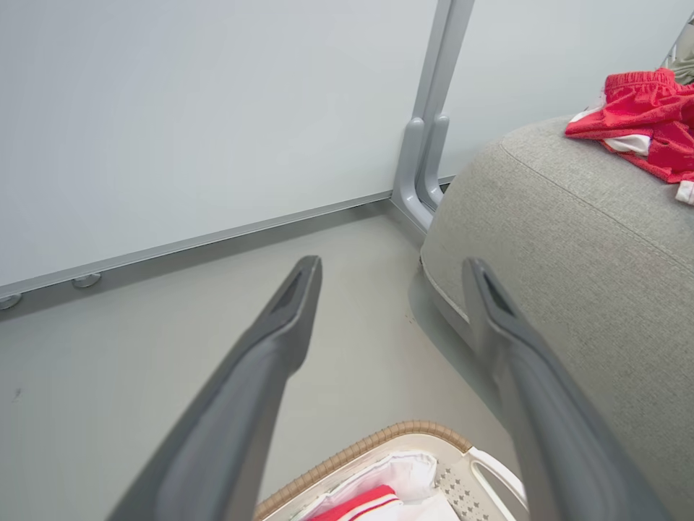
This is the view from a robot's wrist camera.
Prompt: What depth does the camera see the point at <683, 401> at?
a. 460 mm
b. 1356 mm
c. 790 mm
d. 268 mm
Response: d

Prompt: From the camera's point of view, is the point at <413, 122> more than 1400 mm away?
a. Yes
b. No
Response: b

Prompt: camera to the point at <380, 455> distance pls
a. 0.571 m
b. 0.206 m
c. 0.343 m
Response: c

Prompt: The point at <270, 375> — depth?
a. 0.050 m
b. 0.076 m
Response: b

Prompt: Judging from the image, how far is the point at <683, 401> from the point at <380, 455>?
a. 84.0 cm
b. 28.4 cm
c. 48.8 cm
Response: b

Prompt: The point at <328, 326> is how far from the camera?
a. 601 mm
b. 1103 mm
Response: a

